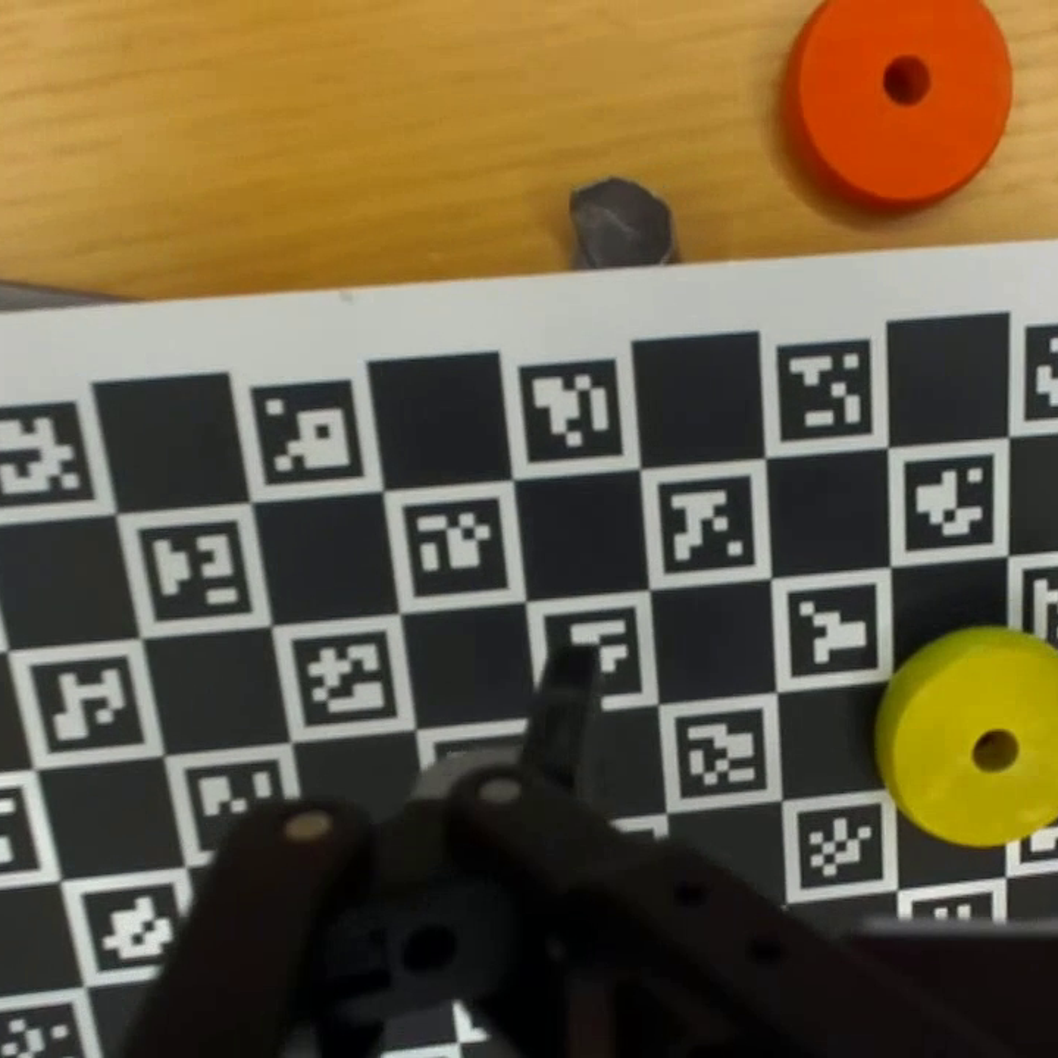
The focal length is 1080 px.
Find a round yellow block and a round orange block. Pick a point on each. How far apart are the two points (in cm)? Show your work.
Round yellow block: at (989, 714), depth ~ 17.5 cm
Round orange block: at (898, 78), depth ~ 17.7 cm
Gap in the image plane ~ 10.5 cm
Depth gap = 17.7 - 17.5 = 0.2 cm
Straight-line distance = sqrt(gap in the image plane**2 + depth gap**2) = sqrt(10.5**2 + 0.2**2) = 10.5 cm
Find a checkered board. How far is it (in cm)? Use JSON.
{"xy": [187, 548], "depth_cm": 16.6}
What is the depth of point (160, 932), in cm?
18.1
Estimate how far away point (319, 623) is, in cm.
17.1
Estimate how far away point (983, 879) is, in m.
0.194
